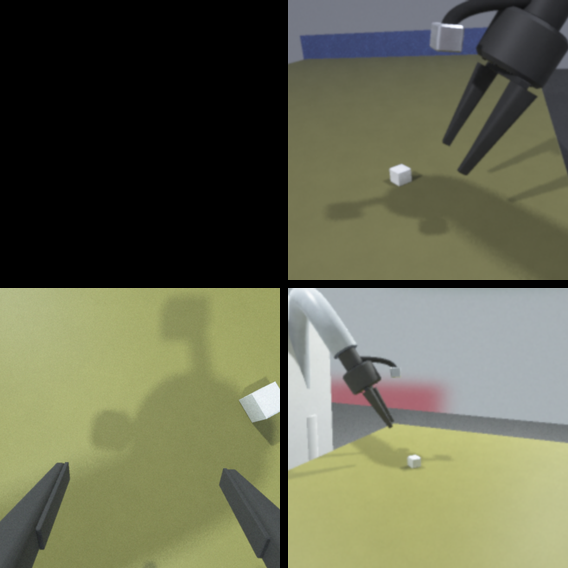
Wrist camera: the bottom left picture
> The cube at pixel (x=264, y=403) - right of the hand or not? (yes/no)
yes
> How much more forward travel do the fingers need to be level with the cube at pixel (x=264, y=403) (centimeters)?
7.1 cm
